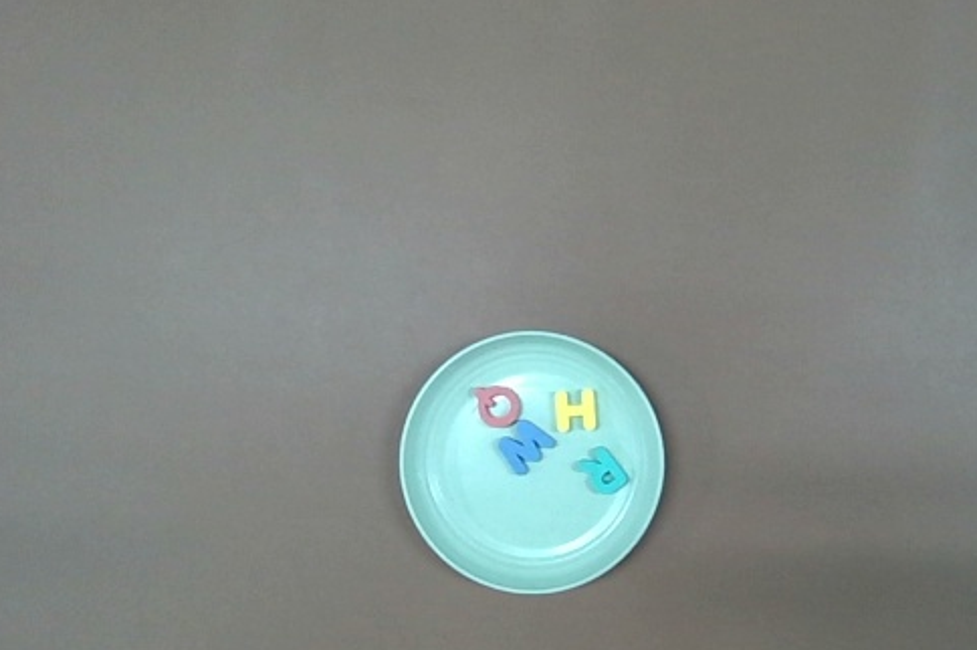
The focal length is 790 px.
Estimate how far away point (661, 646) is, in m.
0.625
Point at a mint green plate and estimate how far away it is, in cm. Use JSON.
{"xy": [541, 529], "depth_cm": 61.4}
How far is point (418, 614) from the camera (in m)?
0.626
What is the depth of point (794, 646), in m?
0.623
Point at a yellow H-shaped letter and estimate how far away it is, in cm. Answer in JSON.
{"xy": [564, 408], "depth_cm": 60.7}
